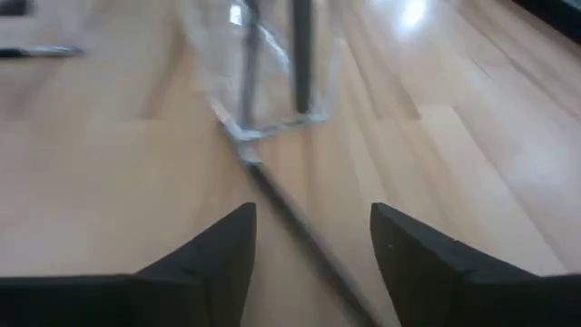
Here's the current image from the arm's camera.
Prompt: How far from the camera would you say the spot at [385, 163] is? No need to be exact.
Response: 15 cm.

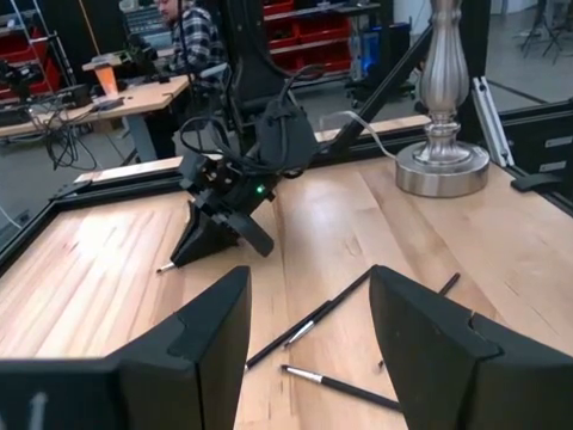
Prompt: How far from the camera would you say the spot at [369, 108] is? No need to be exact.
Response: 65 cm.

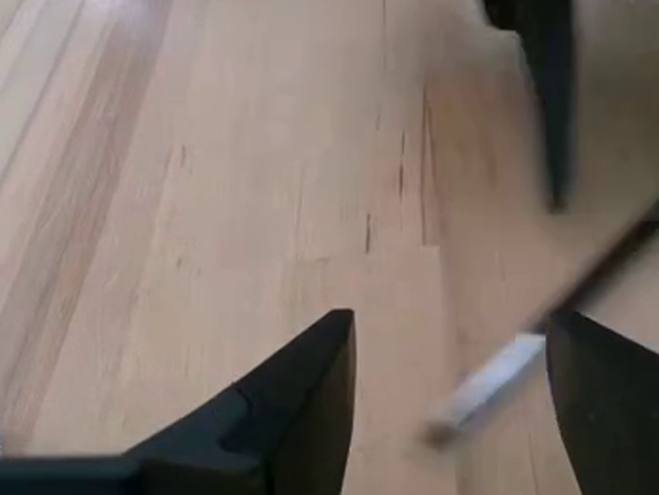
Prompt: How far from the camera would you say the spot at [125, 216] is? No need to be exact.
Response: 21 cm.

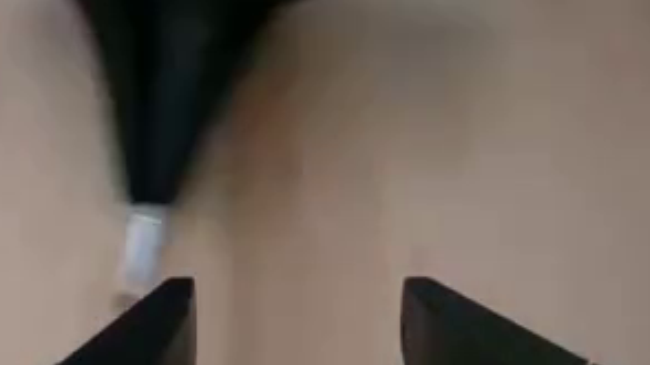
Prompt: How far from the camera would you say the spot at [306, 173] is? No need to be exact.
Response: 22 cm.

